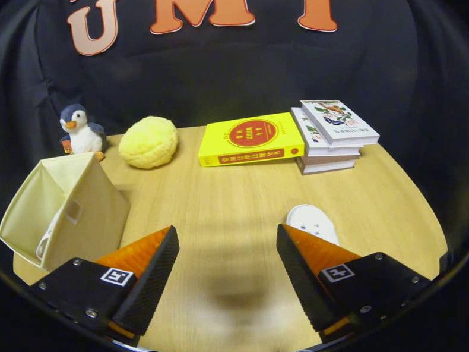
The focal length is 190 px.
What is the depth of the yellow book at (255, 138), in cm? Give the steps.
Actual span ≈ 26.7 cm
Endpoints: (200, 146), (300, 133)
Span in the image = sqrt((300 - 200)^2 + (146 - 133)^2) = 101 px
Distance from the camera = focal length * actual span / span in the image = 190 * 26.7 / 101 = 50.2 cm
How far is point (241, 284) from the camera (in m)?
0.239
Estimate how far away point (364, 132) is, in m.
0.415
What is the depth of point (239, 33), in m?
0.552
